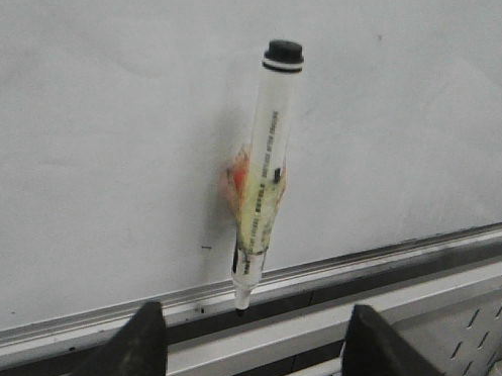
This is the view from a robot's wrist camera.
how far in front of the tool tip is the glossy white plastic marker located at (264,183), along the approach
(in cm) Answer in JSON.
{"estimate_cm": 9.6}
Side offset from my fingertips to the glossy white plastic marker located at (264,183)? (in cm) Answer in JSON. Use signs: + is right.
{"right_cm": 0.4}
